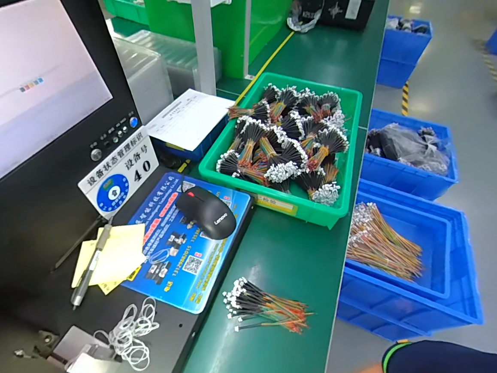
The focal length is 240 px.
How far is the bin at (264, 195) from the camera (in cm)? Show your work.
Opposite edges: (203, 158), (349, 207)
Physical size ~ 37.1 cm
Apparent size = sqrt((349 - 203)**2 + (207 - 158)**2) = 154 px
Distance from the camera = focal length * physical size / apparent size = 240 * 37.1 / 154 = 57.8 cm
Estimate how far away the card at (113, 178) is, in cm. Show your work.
Opposite edges: (91, 203), (153, 146)
Physical size ~ 14.7 cm
Apparent size = sqrt((153 - 91)**2 + (203 - 146)**2) = 84 px
Distance from the camera = focal length * physical size / apparent size = 240 * 14.7 / 84 = 42.0 cm
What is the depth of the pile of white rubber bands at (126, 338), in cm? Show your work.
Opposite edges: (156, 302), (114, 351)
Physical size ~ 8.4 cm
Apparent size = sqrt((156 - 114)**2 + (351 - 302)**2) = 65 px
Distance from the camera = focal length * physical size / apparent size = 240 * 8.4 / 65 = 31.0 cm
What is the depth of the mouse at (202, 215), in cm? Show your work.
Opposite edges: (183, 191), (232, 233)
Physical size ~ 11.0 cm
Apparent size = sqrt((232 - 183)**2 + (233 - 191)**2) = 65 px
Distance from the camera = focal length * physical size / apparent size = 240 * 11.0 / 65 = 40.6 cm
